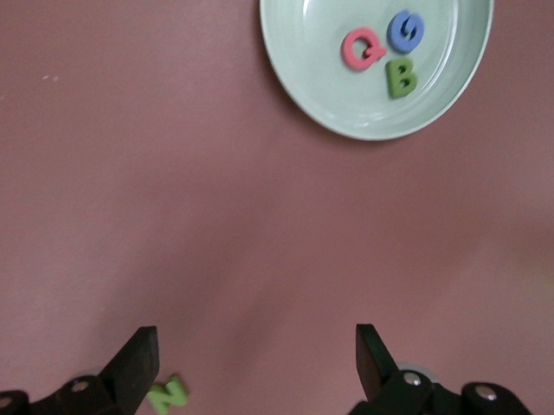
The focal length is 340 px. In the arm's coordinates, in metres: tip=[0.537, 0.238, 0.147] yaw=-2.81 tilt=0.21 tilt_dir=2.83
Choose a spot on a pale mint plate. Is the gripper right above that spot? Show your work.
Pale mint plate: pixel (349, 101)
Spot straight below the gripper: (237, 234)
Offset right in the picture ~ 0.102 m
Offset up in the picture ~ 0.117 m
Picture right, in the arm's axes = (cos(yaw), sin(yaw)) = (cos(-2.81), sin(-2.81)) = (-0.946, -0.326)
Picture up, in the arm's axes = (-sin(yaw), cos(yaw)) = (0.326, -0.946)
Move = offset right * picture right + offset up * picture up = 0.102 * (-0.946, -0.326) + 0.117 * (0.326, -0.946) = (-0.058, -0.144) m
Goal = tip + move = (0.537, 0.238) + (-0.058, -0.144) = (0.479, 0.094) m
Distance to move = sqrt((-0.058)**2 + (-0.144)**2) = 0.155 m
Lined up (within 0.02 m)? 0.155 >= 0.02, so no
